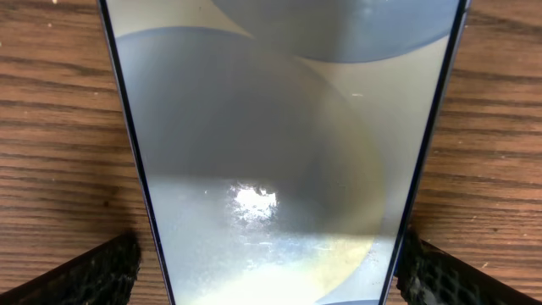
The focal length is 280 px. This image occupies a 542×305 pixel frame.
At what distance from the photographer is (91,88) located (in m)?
0.071

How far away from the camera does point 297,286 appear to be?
100mm

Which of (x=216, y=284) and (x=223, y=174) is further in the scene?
(x=216, y=284)

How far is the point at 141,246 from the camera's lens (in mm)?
95

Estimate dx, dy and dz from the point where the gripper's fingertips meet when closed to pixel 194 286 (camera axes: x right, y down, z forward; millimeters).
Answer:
(-28, 16, 7)

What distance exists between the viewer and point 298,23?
0.204 ft

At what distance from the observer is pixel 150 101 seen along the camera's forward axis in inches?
2.81

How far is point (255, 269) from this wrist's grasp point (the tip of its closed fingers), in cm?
0.9

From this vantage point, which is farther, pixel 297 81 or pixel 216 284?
pixel 216 284

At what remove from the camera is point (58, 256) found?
98mm

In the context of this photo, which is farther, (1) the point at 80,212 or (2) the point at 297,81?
(1) the point at 80,212

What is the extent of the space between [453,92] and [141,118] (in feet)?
0.271

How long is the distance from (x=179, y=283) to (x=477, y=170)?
0.350ft

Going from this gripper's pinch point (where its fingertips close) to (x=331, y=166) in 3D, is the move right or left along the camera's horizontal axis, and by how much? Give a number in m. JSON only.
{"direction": "right", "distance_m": 0.018}

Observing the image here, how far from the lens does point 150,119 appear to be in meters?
0.074

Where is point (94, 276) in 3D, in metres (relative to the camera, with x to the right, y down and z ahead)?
(-0.048, 0.033, 0.074)

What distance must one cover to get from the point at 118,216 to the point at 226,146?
0.046 m

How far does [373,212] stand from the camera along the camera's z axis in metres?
0.086

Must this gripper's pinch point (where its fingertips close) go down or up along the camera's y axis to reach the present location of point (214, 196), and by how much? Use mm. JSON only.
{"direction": "up", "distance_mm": 20}

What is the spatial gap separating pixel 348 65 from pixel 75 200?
91 mm

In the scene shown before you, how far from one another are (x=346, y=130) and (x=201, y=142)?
4.0 cm

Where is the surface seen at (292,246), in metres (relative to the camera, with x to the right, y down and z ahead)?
(0.007, 0.031, 0.092)

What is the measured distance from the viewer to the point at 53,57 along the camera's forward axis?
68 millimetres

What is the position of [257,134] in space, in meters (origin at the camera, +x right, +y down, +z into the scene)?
(-0.004, -0.005, 0.074)

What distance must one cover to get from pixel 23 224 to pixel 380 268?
0.404ft
